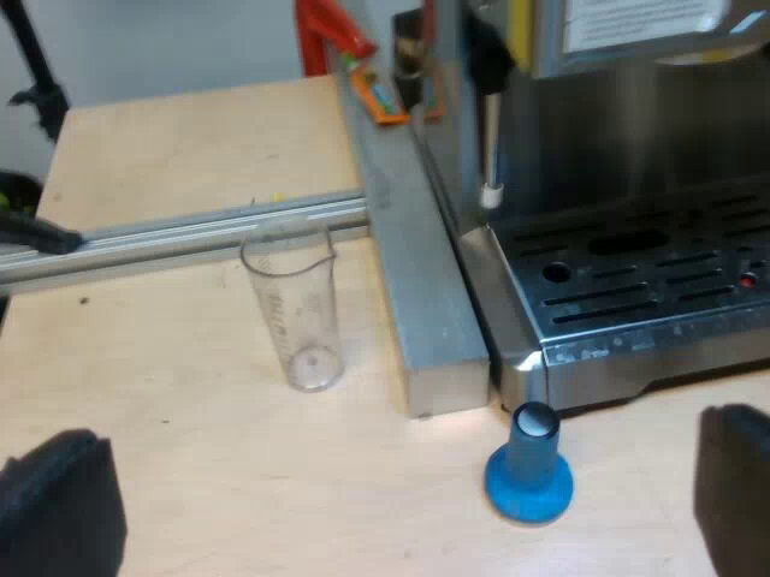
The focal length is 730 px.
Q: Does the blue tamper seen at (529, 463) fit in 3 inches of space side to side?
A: yes
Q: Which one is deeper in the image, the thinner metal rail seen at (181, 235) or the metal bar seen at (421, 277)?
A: thinner metal rail
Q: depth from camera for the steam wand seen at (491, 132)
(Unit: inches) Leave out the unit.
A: 17.7
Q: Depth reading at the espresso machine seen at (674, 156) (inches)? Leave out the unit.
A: 19.7
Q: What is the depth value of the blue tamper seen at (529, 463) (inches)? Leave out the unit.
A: 15.0
